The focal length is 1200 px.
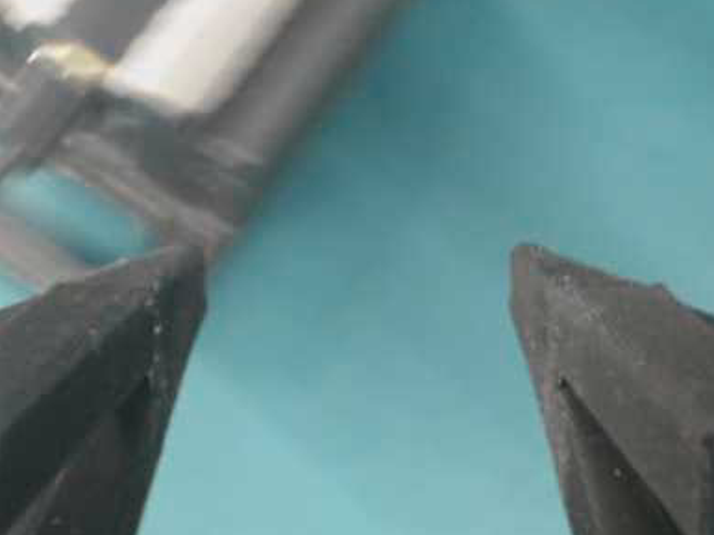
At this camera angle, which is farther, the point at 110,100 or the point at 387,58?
the point at 387,58

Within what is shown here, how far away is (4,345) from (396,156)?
0.194m

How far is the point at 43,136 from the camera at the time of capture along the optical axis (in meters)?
0.231

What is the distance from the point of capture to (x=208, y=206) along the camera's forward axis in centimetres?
24.1

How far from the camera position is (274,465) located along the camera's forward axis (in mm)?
261

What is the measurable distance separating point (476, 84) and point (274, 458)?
0.106 meters

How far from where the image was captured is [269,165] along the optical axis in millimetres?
230

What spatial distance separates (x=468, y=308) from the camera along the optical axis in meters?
0.281

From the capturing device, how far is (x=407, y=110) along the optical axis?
11.57 inches

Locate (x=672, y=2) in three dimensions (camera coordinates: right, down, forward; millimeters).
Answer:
(82, -69, 310)

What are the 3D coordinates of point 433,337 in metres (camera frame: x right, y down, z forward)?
(0.018, 0.016, 0.278)

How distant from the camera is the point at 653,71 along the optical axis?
30.7 cm

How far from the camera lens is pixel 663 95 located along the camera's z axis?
306 millimetres

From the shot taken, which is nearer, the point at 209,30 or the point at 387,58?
the point at 209,30

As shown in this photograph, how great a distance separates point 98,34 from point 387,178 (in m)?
0.088

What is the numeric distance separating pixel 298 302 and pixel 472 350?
0.042 m

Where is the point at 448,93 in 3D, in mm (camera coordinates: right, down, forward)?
(23, -43, 297)

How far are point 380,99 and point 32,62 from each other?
0.314ft

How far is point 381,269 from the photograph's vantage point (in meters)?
0.281

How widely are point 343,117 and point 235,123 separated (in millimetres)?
66
